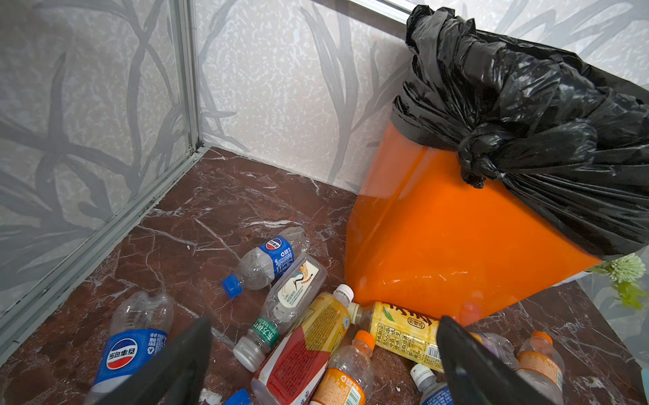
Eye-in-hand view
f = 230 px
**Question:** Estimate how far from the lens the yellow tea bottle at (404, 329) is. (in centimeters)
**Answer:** 33.7 cm

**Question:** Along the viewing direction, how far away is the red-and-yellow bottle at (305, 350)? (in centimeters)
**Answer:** 28.3 cm

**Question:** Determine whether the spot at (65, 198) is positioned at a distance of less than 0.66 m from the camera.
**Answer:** yes

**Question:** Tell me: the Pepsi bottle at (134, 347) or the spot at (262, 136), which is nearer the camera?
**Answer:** the Pepsi bottle at (134, 347)

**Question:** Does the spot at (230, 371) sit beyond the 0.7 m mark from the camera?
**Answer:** no

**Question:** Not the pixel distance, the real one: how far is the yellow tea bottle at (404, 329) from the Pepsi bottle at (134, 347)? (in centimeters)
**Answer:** 33.9 cm

